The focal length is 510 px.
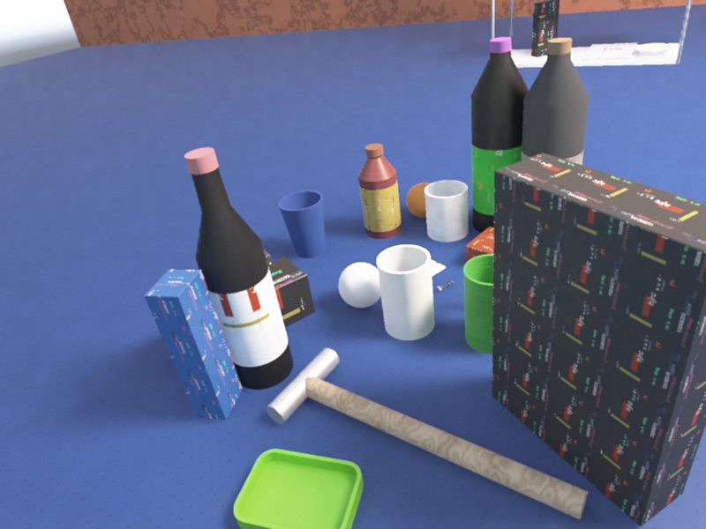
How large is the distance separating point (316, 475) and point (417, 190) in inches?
22.51

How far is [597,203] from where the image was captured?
371mm

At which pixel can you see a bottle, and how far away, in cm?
[238, 281], 56.5 cm

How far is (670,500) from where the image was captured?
454 millimetres

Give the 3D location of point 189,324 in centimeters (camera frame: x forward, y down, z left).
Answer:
(53.7, 6.2, 17.2)

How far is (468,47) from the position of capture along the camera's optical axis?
2.308 m

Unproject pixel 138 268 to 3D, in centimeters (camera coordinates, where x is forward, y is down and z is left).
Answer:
(96.6, 0.7, 40.3)

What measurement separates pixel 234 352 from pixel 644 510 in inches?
17.59

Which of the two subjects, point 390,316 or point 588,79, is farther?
point 588,79

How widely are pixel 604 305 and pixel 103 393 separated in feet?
2.027

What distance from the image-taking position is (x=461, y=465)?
50.8 centimetres

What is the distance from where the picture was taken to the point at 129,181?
1.393 meters

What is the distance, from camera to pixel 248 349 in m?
0.614

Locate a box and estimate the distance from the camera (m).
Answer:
(195, 342), 0.550 m

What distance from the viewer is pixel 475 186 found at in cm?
87.2

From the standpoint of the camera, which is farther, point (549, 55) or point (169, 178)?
point (169, 178)

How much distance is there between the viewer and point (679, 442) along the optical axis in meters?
0.401

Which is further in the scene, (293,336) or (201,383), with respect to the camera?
(293,336)

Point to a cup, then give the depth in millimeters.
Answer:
[304, 222], 864 millimeters

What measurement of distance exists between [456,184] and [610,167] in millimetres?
385
